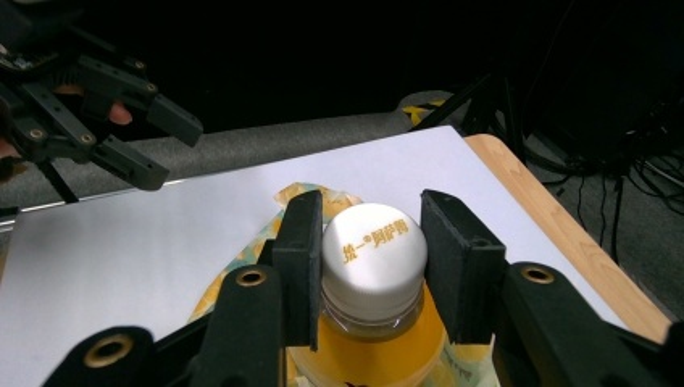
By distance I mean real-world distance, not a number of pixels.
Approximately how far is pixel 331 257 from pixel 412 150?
0.372 m

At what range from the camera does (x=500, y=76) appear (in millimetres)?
1274

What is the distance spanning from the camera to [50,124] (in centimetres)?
20.3

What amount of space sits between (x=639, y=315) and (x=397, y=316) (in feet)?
1.253

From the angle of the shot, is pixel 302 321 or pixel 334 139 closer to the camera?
pixel 302 321

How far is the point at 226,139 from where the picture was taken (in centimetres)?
126.6

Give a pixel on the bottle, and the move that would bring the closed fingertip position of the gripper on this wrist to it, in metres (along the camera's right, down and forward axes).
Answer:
(373, 257), offset (-0.001, 0.010, -0.023)

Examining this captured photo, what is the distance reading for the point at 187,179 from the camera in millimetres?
384

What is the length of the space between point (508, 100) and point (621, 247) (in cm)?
63.9

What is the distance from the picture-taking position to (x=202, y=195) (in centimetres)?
37.3

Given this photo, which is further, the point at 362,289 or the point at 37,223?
the point at 37,223

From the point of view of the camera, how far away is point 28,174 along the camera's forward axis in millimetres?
1202

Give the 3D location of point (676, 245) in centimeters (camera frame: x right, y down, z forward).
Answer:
(117.0, 18.4, 121.7)

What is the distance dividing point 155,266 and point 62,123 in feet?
0.526

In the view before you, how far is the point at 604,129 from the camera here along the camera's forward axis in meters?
1.288

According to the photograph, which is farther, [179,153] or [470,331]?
[179,153]

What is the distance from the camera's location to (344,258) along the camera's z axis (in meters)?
0.090

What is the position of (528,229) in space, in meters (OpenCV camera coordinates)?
(0.203, 0.040, 0.379)
